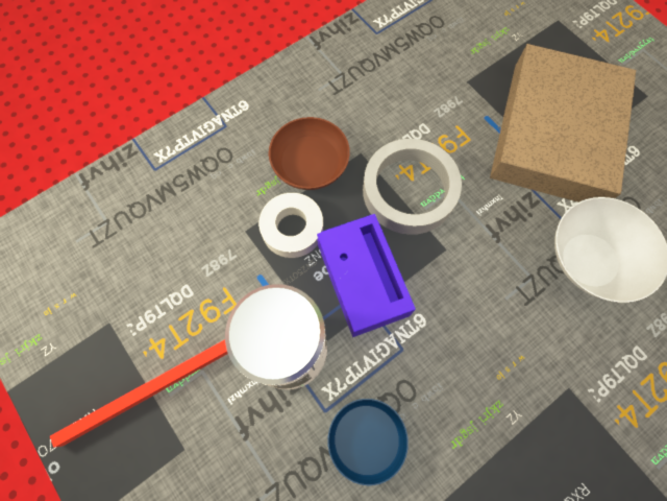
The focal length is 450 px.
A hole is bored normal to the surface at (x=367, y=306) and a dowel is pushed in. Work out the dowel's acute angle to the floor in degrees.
90°.

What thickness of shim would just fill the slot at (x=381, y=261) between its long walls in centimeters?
1.3 centimetres.

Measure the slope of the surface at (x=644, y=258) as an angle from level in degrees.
57°.

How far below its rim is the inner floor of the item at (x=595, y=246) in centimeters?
3.7 centimetres.

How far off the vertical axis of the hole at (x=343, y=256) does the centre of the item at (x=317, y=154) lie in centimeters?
12.6 centimetres.

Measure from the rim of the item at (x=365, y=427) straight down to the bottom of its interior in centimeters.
1.4 centimetres.

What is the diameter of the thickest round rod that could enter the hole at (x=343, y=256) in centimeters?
0.8 centimetres.

